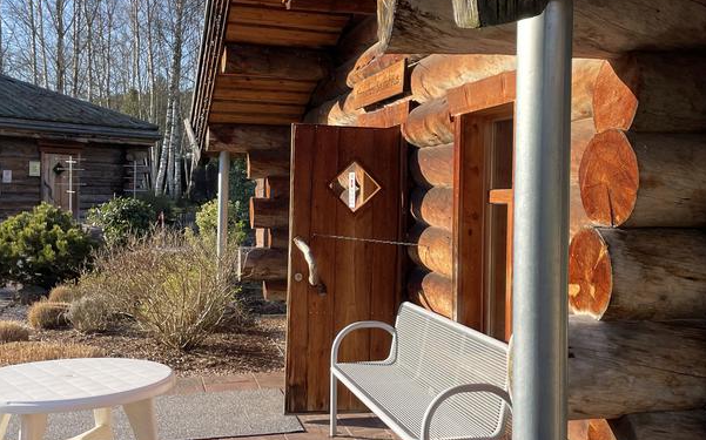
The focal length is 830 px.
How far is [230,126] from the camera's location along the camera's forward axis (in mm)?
9305

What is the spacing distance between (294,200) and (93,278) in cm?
550

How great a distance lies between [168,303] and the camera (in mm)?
8325

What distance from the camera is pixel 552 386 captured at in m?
2.06

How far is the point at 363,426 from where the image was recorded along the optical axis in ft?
19.3

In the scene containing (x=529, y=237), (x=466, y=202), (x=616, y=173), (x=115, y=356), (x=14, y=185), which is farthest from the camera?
(x=14, y=185)

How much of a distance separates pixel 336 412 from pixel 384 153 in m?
1.88

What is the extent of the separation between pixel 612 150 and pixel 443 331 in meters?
2.39

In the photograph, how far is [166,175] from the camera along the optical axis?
29.8 m

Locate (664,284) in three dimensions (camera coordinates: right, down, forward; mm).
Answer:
(957, 199, 2522)

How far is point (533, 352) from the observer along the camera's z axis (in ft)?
6.71

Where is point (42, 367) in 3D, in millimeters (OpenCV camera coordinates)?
(-1647, 787, 4480)

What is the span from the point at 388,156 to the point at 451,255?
125cm

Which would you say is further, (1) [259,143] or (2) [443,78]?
(1) [259,143]

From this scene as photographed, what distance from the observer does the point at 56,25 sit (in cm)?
3164

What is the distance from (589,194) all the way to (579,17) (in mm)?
631

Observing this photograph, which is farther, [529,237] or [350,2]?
[350,2]

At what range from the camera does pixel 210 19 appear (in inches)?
270

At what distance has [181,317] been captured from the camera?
831 centimetres

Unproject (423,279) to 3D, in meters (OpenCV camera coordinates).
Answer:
(0.50, 0.43, 5.91)

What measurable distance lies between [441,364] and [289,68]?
432 cm

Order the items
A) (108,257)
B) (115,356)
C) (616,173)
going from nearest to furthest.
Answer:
(616,173)
(115,356)
(108,257)

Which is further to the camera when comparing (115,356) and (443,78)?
(115,356)
